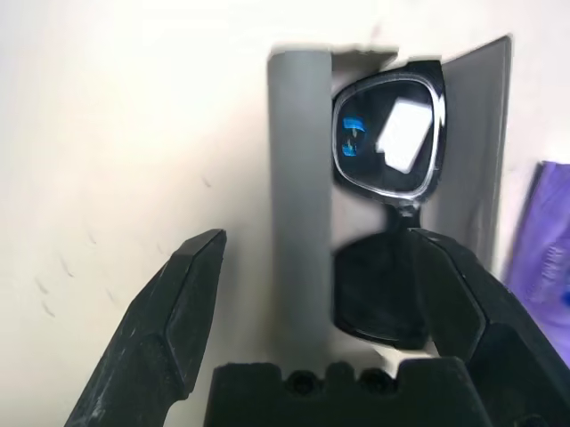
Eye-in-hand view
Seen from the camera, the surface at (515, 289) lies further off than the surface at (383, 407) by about 136 mm.
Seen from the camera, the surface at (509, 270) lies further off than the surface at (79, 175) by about 53 mm.
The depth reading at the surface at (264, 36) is 149 mm.
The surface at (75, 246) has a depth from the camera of 149 mm.
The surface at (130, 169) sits 148 mm from the camera.
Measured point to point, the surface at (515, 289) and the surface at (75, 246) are 223 mm apart.
